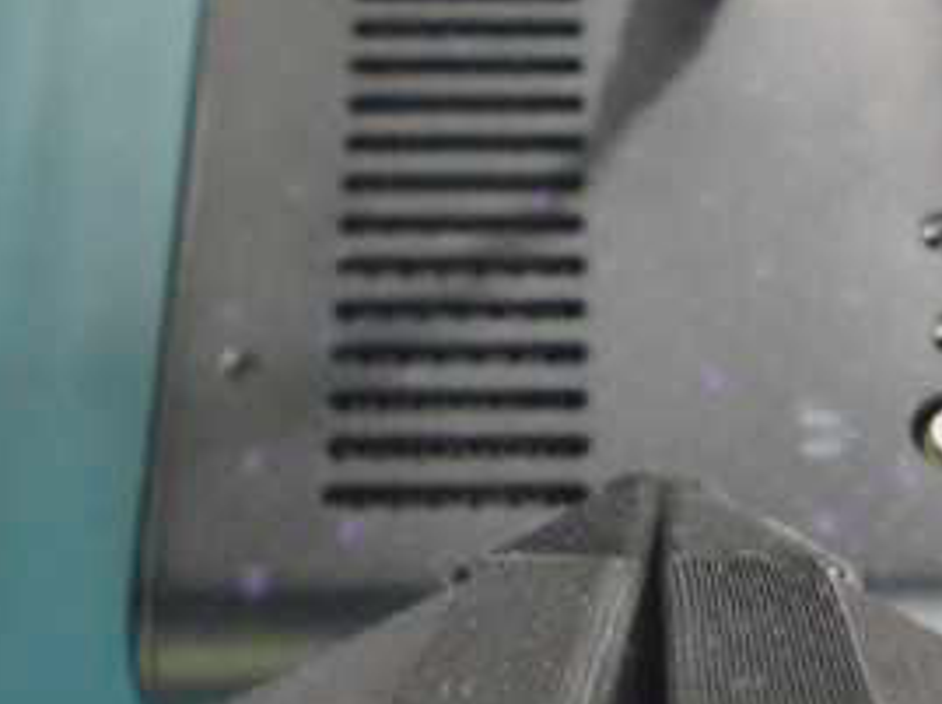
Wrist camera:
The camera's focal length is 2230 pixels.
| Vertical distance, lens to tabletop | 41 cm |
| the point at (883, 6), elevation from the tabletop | 20 cm |
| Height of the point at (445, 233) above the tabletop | 20 cm |
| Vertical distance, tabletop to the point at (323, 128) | 20 cm |
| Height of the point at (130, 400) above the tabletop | 0 cm |
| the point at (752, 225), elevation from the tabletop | 20 cm |
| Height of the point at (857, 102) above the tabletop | 20 cm |
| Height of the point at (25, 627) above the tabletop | 0 cm |
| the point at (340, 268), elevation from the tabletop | 20 cm |
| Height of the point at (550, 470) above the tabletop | 20 cm |
